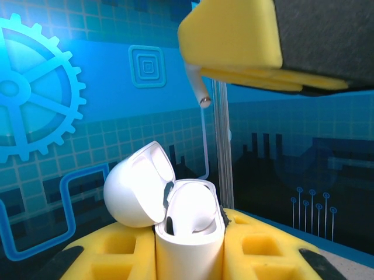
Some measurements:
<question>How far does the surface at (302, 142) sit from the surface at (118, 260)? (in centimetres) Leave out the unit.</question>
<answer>69.1</answer>
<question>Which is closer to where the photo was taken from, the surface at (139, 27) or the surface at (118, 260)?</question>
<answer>surface at (118, 260)</answer>
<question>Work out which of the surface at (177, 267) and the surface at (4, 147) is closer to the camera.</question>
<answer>surface at (177, 267)</answer>
